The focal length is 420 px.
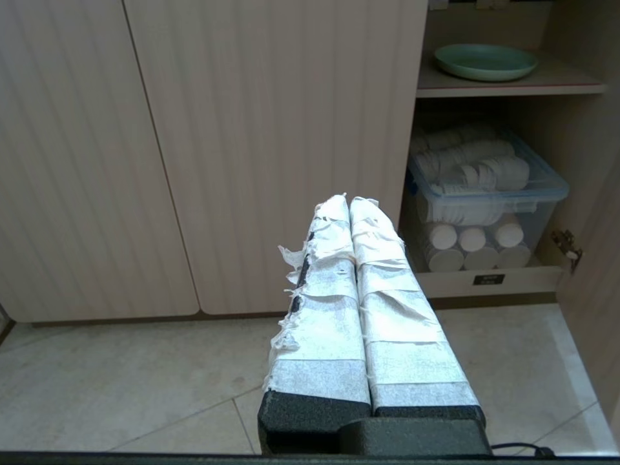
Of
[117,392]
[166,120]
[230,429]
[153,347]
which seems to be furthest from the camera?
[153,347]

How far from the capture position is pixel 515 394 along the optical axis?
0.83 metres

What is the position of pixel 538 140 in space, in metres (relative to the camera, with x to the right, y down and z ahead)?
(0.557, -0.225, 1.023)

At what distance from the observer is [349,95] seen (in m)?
0.66

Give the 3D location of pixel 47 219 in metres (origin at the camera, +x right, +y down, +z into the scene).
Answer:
(-0.487, -0.023, 0.779)

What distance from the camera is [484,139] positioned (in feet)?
3.56

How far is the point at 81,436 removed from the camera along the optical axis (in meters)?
0.78

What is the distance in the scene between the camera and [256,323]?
99.0 cm

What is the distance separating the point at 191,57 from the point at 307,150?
0.750ft

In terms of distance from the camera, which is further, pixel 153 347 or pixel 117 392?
pixel 153 347

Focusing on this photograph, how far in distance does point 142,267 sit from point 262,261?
0.24 meters

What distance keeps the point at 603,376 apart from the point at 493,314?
0.799 feet

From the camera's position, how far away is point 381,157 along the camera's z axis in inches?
28.90

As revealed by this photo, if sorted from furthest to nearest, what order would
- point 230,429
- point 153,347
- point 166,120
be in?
point 153,347 > point 230,429 > point 166,120

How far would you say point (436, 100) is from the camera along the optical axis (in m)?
1.19

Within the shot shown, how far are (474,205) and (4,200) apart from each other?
89.6 centimetres

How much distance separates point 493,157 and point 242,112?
643mm

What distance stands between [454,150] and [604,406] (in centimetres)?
64.7

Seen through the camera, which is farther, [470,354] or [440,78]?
[470,354]

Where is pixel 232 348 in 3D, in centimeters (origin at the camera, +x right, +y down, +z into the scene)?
(-17.4, 25.8, 93.4)

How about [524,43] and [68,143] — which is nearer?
[68,143]

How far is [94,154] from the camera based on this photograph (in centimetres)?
70.1

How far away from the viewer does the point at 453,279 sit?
0.96 metres
